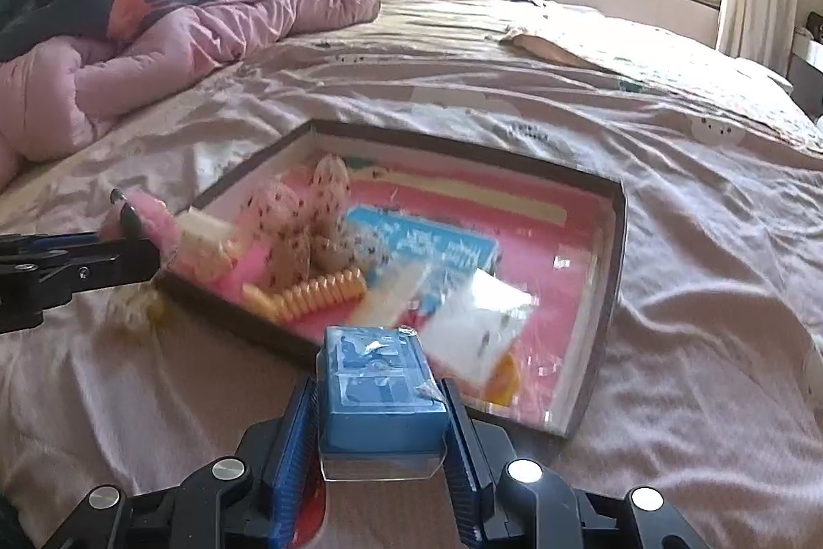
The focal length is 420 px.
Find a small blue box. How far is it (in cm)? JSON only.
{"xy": [384, 406], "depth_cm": 9.7}
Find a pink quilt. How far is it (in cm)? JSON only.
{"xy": [46, 104], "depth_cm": 50.3}
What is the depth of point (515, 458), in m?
0.083
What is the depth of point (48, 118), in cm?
51.8
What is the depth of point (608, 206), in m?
0.289
